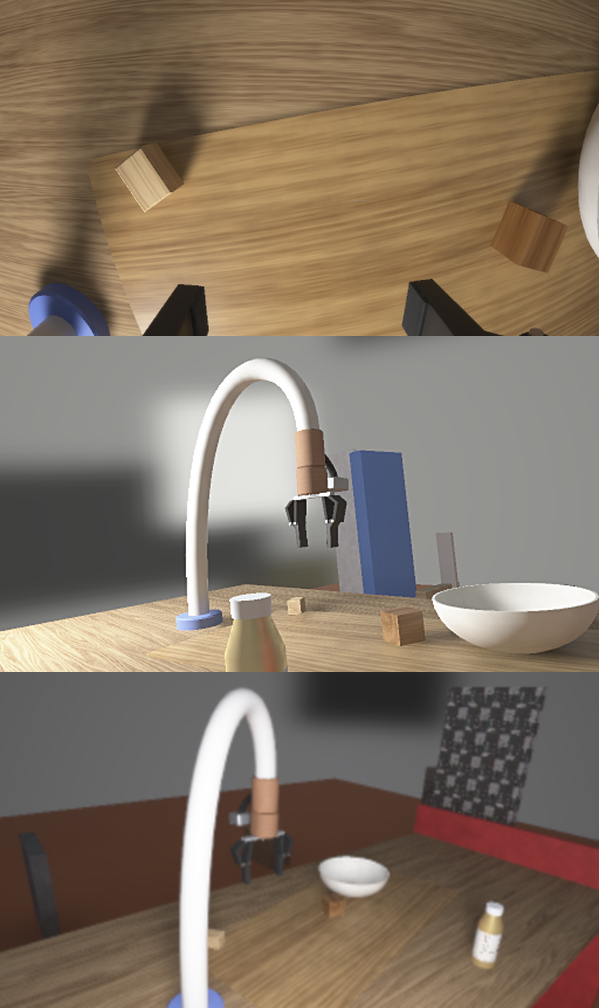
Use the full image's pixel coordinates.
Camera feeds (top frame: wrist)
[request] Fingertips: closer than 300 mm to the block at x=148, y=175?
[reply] Yep.
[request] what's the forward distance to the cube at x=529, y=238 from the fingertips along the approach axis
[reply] Approximately 8.7 cm.
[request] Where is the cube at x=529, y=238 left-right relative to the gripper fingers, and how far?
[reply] 17.6 cm to the right.
